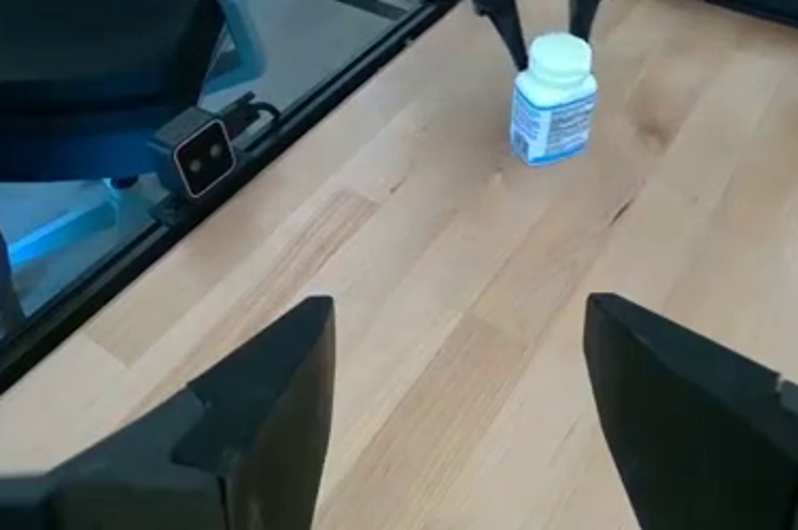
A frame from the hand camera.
Which direction and how far sideways to align the fingertips with the white cap @ (563, 54)? Answer: right: 9.3 centimetres
How far does the arm still need to advance before the fingertips are even with the white cap @ (563, 54)? Answer: 36.3 centimetres
